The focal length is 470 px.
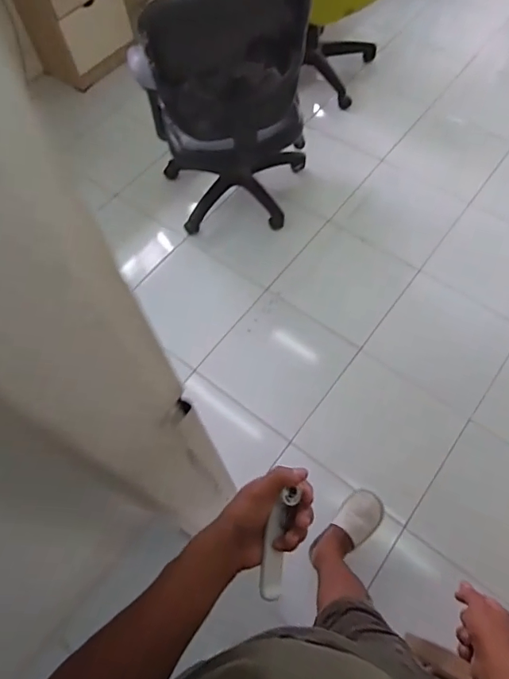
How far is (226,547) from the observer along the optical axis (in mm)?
474

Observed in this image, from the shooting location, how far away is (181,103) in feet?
4.618

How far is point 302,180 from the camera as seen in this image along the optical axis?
197.3 centimetres

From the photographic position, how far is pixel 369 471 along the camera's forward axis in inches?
57.18

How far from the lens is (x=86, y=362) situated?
1.144 ft

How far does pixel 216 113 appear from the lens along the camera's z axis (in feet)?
4.707

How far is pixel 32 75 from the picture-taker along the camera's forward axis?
2.292 metres

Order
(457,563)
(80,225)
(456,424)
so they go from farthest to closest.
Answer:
(456,424) > (457,563) > (80,225)

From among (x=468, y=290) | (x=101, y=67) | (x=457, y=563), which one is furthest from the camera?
(x=101, y=67)

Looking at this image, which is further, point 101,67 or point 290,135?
point 101,67

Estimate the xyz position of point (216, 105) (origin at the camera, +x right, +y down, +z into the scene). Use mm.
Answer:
(-114, -702, 1415)

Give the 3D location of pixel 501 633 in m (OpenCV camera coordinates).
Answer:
(0.291, 0.346, 0.562)

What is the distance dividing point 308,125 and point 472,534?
1766mm

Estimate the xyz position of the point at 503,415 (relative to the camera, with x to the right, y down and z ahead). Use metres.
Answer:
(0.783, 0.239, 1.491)

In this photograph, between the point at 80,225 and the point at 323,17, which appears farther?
the point at 323,17

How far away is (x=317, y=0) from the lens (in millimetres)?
1787

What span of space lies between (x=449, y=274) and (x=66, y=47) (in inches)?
79.22

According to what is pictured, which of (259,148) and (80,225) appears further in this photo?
(259,148)

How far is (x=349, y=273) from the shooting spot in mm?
1789

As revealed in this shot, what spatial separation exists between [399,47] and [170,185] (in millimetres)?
1310

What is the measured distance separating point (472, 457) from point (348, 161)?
50.33 inches

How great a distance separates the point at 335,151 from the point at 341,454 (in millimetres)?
1307

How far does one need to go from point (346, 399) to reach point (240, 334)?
0.420 meters
